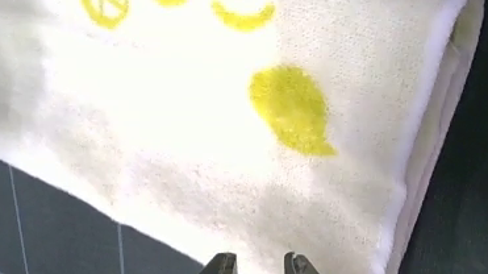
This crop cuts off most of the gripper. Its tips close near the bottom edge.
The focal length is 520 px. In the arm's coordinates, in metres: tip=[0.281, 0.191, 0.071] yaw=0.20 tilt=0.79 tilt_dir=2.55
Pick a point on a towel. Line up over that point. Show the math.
Towel: pixel (244, 94)
Spot straight below the gripper: (324, 226)
Gap right in the image ≈ -0.034 m
Gap up in the image ≈ 0.043 m
Image right, in the arm's axes = (cos(yaw), sin(yaw)) = (cos(0.20), sin(0.20)) = (0.980, 0.199)
Image up, in the arm's axes = (-sin(yaw), cos(yaw)) = (-0.199, 0.980)
Move = gap right * image right + gap up * image up = -0.034 * (0.980, 0.199) + 0.043 * (-0.199, 0.980) = (-0.042, 0.035) m
Target = tip + move = (0.281, 0.191) + (-0.042, 0.035) = (0.239, 0.226) m
Distance to move = sqrt((-0.042)^2 + 0.035^2) = 0.055 m
Already lined up (within 0.02 m)? 0.055 >= 0.02, so no
